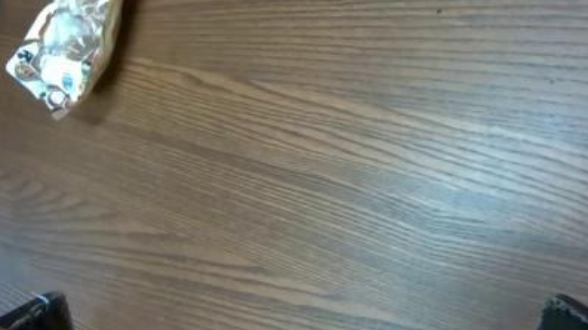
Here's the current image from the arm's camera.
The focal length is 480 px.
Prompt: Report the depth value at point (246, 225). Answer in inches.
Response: It's 17.6 in away.

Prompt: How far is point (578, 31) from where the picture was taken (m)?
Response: It's roughly 0.348 m from the lens.

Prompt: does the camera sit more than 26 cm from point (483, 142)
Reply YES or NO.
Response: YES

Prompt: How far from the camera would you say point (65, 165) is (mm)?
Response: Around 547 mm.

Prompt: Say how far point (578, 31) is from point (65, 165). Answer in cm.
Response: About 52.0 cm apart.

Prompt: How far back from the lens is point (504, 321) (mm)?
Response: It's about 353 mm away.

